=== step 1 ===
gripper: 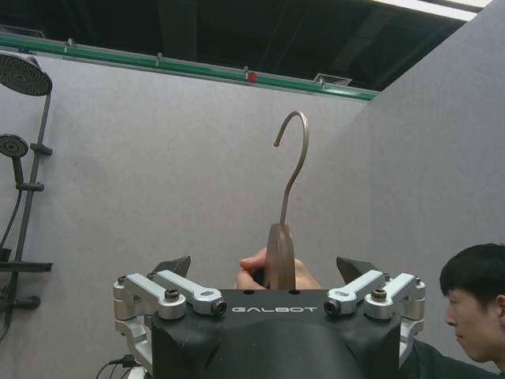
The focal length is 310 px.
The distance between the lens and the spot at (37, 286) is 5 feet.
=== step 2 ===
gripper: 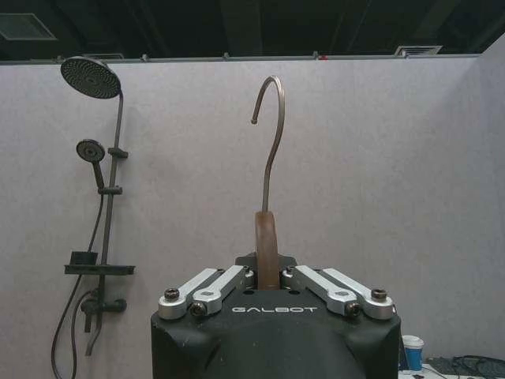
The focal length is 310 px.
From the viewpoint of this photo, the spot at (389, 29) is 13 feet away.
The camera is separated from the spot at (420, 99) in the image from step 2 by 5 feet.
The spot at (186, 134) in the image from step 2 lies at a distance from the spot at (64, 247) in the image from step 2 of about 3 feet.
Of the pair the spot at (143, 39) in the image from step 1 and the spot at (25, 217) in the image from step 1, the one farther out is the spot at (143, 39) in the image from step 1.
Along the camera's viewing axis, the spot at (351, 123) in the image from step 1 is 6 feet out.
